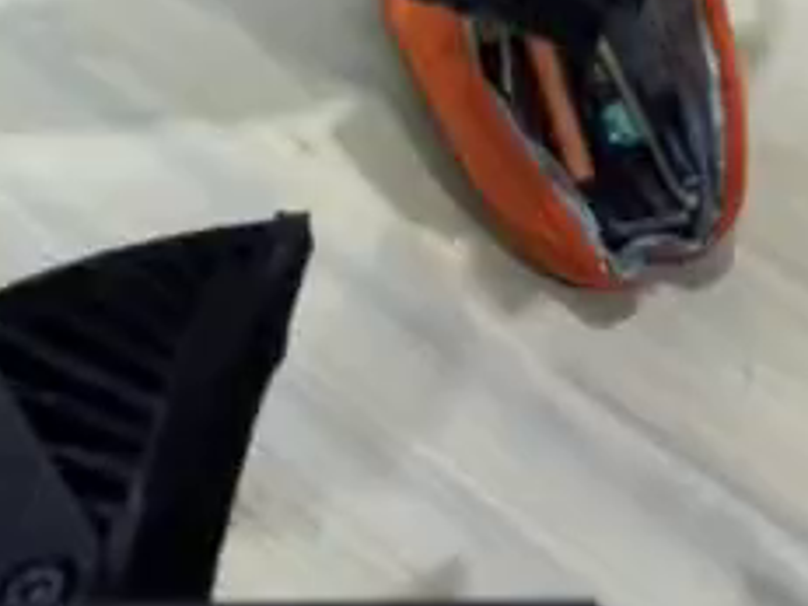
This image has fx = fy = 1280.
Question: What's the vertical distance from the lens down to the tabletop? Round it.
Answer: 50 centimetres.

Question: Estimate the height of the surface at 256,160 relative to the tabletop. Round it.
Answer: 0 centimetres.

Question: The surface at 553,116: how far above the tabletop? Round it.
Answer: 4 centimetres.

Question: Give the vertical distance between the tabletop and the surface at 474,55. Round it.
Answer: 5 centimetres.

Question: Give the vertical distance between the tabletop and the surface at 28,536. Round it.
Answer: 40 centimetres.

